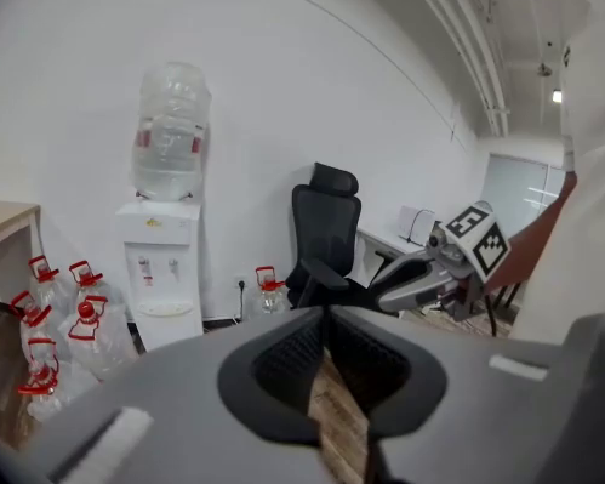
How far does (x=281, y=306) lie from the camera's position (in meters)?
0.948

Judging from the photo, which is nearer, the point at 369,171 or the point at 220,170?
the point at 220,170

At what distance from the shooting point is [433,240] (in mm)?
230

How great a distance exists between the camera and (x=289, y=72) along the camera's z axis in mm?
755

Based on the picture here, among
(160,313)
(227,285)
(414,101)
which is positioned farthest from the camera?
(414,101)

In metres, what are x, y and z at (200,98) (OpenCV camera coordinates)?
(-0.389, -0.509, 0.512)

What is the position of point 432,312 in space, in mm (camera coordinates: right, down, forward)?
(1380, 804, 1666)

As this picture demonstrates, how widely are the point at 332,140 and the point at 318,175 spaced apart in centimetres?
28.1

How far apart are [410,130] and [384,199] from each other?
2.349ft

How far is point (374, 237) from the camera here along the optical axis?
4.195ft

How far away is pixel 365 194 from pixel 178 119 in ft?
4.061

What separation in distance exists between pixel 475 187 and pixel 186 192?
4.463m

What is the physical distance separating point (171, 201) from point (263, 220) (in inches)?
19.78

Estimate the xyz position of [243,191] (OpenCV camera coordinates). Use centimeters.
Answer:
(-31.7, -26.4, 92.6)

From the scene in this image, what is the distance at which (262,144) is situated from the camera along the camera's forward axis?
0.871 meters

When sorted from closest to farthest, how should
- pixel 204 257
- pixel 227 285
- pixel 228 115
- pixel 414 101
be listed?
pixel 228 115, pixel 204 257, pixel 227 285, pixel 414 101

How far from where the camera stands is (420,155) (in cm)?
148.6

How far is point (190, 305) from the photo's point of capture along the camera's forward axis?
0.732 metres

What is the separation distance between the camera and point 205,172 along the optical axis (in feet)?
2.641

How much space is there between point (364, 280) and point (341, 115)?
4.699 feet

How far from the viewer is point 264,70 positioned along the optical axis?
2.314ft

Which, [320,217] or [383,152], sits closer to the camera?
[320,217]

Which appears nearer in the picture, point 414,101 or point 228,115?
point 228,115
